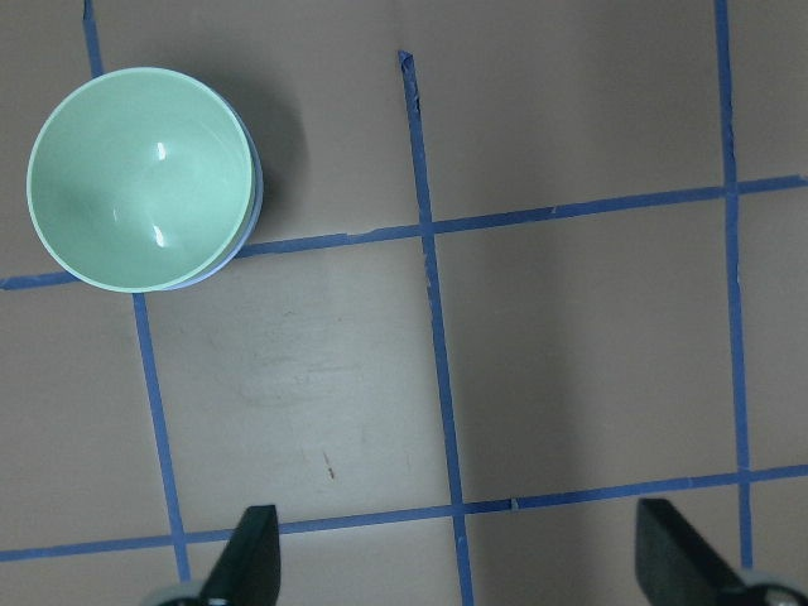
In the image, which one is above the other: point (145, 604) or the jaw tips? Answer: The jaw tips appear above point (145, 604) in the image.
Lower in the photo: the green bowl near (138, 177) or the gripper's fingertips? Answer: In the photo, the gripper's fingertips appear lower than the green bowl near (138, 177).
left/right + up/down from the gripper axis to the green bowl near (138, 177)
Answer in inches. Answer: Go 8.7 in left and 4.8 in up.
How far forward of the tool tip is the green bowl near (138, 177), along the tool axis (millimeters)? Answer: 301 mm more.
